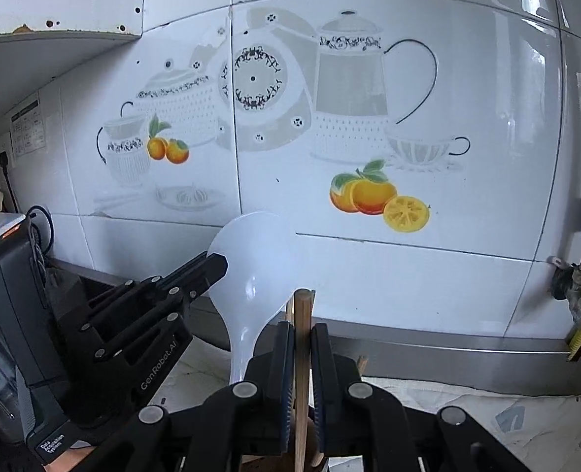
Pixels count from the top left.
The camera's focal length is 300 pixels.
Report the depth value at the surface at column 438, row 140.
243mm
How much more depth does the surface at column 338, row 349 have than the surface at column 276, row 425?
273mm
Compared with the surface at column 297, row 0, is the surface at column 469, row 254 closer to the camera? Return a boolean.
False
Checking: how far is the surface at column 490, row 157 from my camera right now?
232mm
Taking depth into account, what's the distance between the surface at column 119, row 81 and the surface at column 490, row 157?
436mm
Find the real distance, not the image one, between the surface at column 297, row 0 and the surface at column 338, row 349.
382mm
